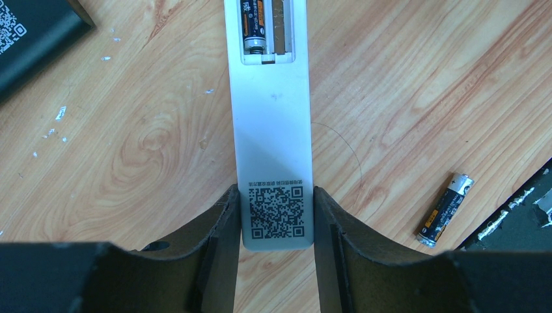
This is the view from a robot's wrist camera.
- Could you estimate how far the spot at pixel [327, 16] is from the camera? Round it. Tell me briefly.
- Estimated at 14 cm.
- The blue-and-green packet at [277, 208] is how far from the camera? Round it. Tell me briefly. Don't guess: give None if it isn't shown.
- None
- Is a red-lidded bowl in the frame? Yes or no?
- no
- Find the white remote control. Give the pixel, then the depth in centimetres. Don't guess: give None if it isn't shown.
- [273, 130], 13 cm
- Locate a loose dark battery and estimate the distance from the camera (centimetres). Don't guess: give None if it isn't shown.
- [445, 208], 15 cm
